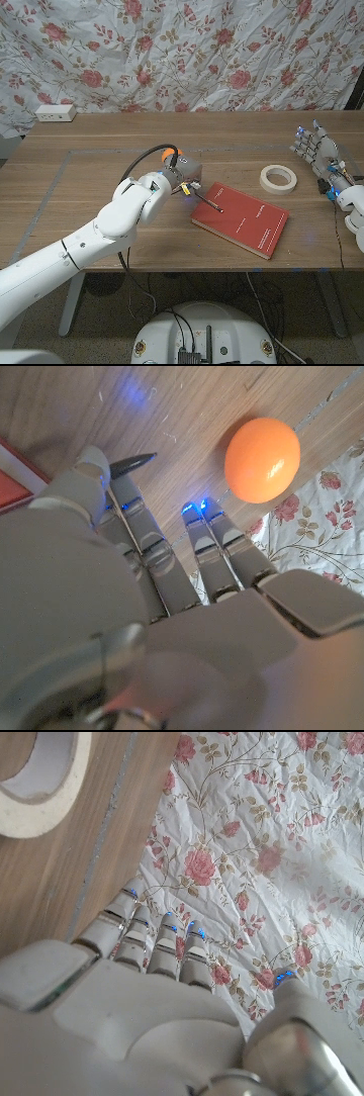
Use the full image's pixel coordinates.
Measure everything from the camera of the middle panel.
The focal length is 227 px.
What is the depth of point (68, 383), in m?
0.127
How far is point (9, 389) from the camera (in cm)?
11.6
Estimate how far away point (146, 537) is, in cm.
12.5
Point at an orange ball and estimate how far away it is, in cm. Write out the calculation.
Position in the image: (262, 459)
Edge pixels: (224, 460), (299, 460)
Size in pixels = 299 − 224 = 75 px
Actual size ≈ 7.0 cm
Distance = focal length × actual size ÷ size in pixels = 227 × 7.0 ÷ 75 = 21.2 cm
